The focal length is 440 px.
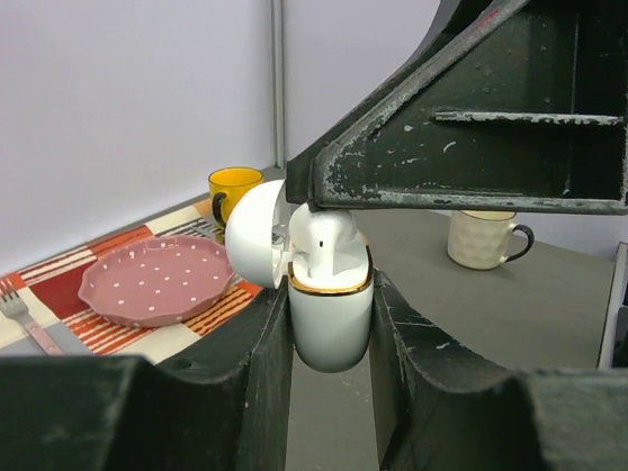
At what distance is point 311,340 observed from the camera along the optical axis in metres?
0.113

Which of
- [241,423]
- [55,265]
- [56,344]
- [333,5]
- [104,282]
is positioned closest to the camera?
[241,423]

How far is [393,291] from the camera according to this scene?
0.404 feet

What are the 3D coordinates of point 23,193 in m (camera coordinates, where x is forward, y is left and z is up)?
(0.640, 0.419, 0.060)

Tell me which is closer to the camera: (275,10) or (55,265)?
(55,265)

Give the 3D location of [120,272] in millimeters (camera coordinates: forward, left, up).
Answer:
(610, 264, -51)

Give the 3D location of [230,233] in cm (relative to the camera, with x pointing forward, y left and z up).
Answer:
(11.1, 2.1, 0.1)

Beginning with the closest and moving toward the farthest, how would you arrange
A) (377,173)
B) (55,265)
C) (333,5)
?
(377,173) → (55,265) → (333,5)

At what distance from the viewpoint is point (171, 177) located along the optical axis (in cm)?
84.4

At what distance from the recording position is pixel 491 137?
114mm

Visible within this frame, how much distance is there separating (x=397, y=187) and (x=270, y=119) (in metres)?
0.955

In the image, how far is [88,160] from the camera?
70.4cm

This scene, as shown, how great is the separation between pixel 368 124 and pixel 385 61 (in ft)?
2.607

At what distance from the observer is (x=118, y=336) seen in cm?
51.2

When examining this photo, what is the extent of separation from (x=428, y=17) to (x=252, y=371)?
819mm

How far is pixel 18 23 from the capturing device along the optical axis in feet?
1.886

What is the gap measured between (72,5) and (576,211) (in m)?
0.724

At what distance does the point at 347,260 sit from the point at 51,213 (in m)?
0.701

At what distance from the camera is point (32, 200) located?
25.68 inches

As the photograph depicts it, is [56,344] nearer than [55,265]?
Yes

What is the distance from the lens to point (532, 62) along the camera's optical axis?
115 mm
